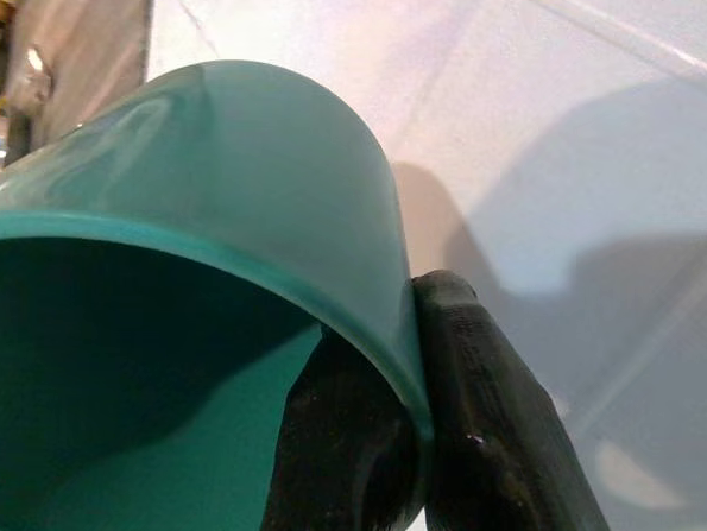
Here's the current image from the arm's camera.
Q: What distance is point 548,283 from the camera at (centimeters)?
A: 14.6 cm
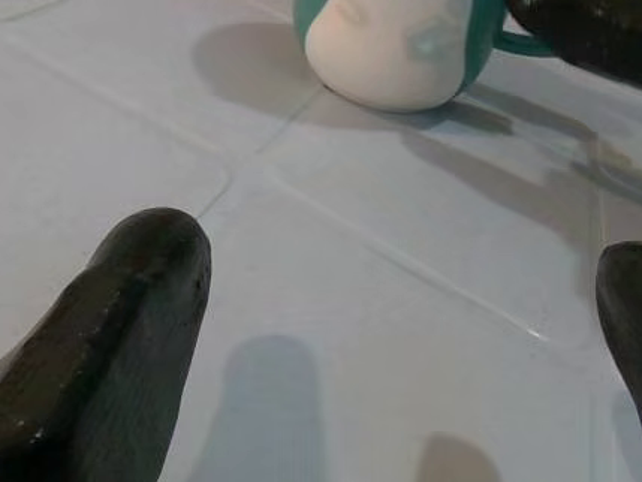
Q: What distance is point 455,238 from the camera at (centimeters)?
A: 17.7 cm
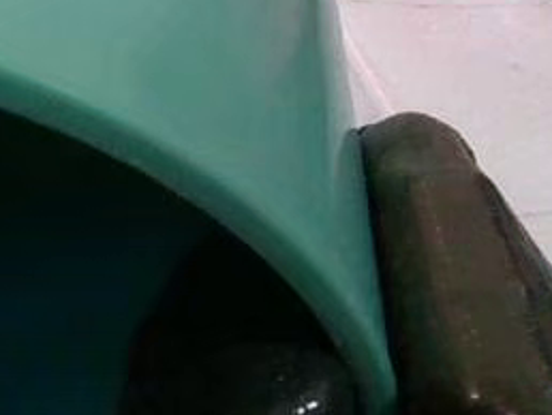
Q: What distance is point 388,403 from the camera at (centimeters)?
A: 6.2 cm
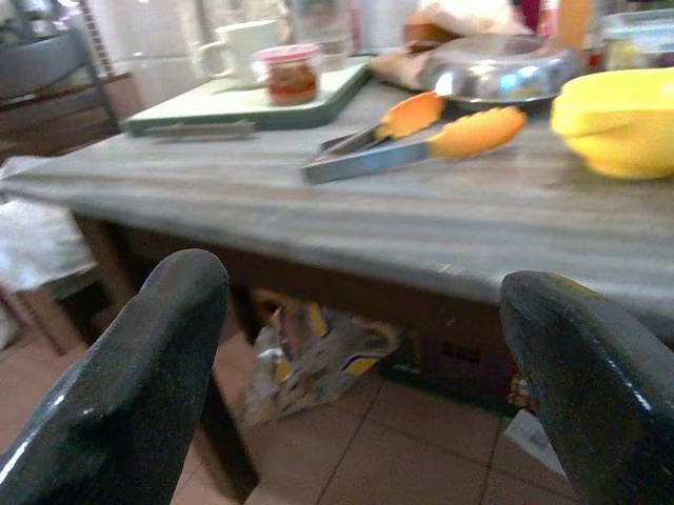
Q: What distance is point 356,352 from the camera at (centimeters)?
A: 88.4 cm
